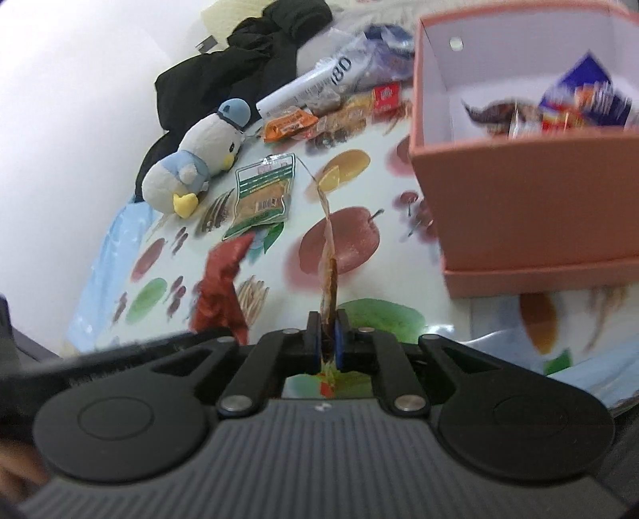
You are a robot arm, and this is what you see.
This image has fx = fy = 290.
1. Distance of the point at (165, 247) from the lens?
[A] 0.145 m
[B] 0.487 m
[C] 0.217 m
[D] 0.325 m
[B] 0.487 m
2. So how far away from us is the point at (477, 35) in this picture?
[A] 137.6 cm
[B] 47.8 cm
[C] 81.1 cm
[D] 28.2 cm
[D] 28.2 cm
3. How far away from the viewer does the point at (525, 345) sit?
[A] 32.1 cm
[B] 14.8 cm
[B] 14.8 cm
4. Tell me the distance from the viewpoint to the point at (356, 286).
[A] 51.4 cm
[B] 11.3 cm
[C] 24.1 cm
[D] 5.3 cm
[C] 24.1 cm
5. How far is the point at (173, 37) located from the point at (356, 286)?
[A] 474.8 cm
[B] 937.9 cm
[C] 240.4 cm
[C] 240.4 cm
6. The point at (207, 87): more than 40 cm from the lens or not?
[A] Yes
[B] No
[A] Yes
